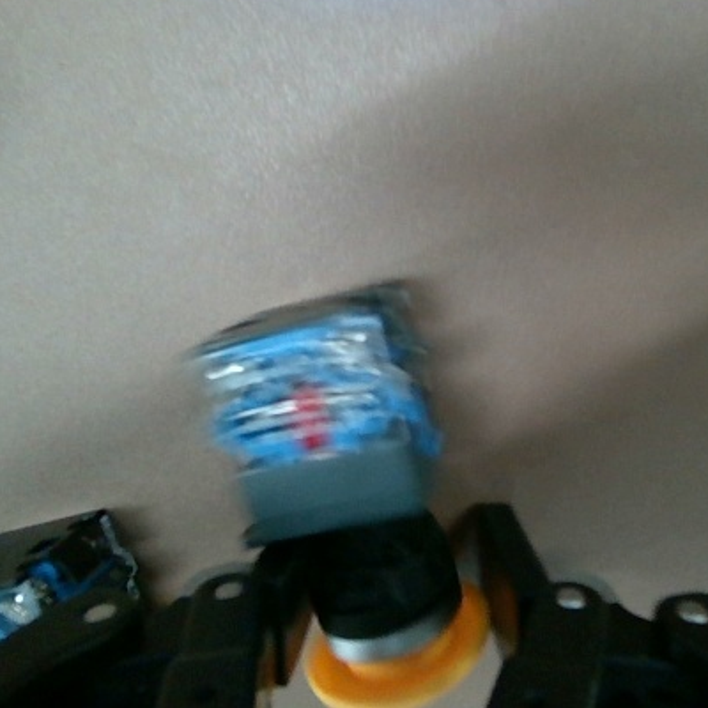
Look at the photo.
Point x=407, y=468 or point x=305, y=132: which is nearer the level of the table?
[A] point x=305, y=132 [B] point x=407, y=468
A
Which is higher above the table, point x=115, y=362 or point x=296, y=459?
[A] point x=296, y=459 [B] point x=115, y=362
A
